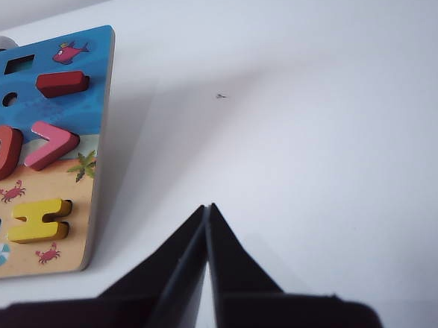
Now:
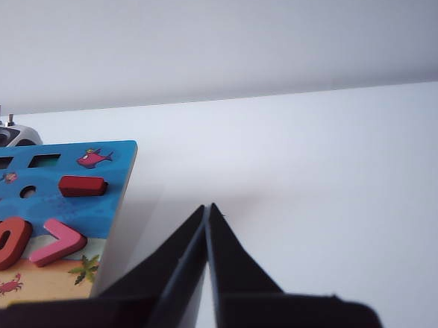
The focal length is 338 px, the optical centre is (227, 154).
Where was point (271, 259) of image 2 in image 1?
[278, 132]
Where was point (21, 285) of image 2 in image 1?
[24, 190]
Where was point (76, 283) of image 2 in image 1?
[77, 180]
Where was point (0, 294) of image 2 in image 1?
[6, 201]
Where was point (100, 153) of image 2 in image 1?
[75, 46]
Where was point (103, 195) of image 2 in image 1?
[87, 90]
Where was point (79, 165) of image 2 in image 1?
[55, 62]
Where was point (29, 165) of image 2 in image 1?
[5, 72]
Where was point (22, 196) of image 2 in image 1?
[5, 104]
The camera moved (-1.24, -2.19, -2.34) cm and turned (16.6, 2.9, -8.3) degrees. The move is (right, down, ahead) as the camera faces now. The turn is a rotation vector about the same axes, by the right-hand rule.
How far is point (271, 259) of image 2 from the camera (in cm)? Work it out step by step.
Match in image 1: (278, 132)
Lens distortion: small
Without the rotation = (278, 132) rotated by (-16.6, -2.9, 8.3) degrees = (257, 237)
Shift in y = 237 - 259 = -22 px
Pixels from centre = 237 - 154 = 83 px
Depth = (focal length × move down - pixels from centre × move ahead) / shift = (338 × (-2.19) - 83 × (-2.34)) / (-22) = (-740.22 - (-194.22)) / (-22) = -546 / (-22) = 24.8 cm
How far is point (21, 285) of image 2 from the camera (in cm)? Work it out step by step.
Match in image 1: (24, 190)
Lens distortion: small
Without the rotation = (24, 190) rotated by (-16.6, -2.9, 8.3) degrees = (-25, 263)
Shift in x = -25 - 21 = -46 px
Pixels from centre = -25 - 227 = -252 px
Depth = (focal length × move right - pixels from centre × move ahead) / shift = (338 × (-1.24) - (-252) × (-2.34)) / (-46) = (-419.12 - 589.68) / (-46) = -1008.8 / (-46) = 21.9 cm
